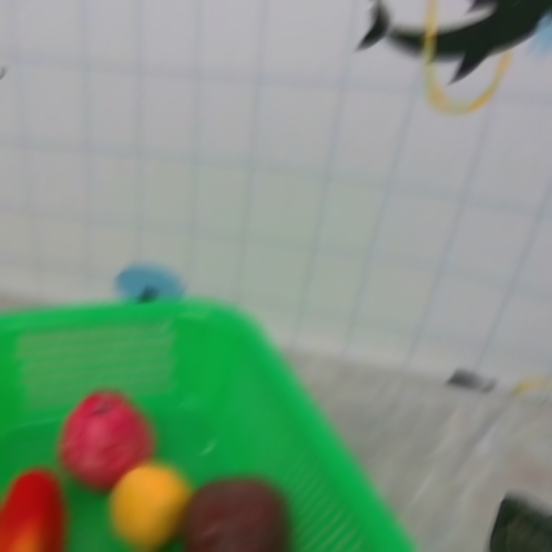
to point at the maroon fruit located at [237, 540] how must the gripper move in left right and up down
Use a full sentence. Before approaching the maroon fruit located at [237, 540], the arm must first move 8 millimetres right and 170 millimetres down.
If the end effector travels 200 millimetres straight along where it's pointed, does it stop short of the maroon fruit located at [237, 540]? Nope
